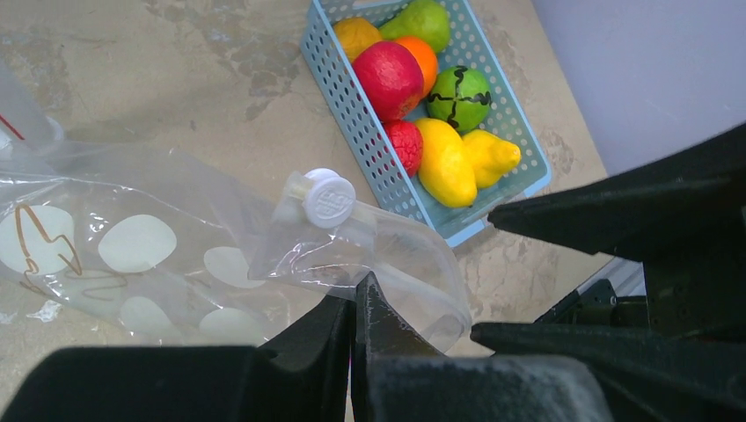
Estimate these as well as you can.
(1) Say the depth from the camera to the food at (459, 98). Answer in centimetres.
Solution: around 44.5 cm
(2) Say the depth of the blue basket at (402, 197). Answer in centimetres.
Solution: around 39.4 cm
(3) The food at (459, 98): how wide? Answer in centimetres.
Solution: around 7.4 cm
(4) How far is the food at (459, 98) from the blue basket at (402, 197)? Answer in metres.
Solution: around 0.148 m
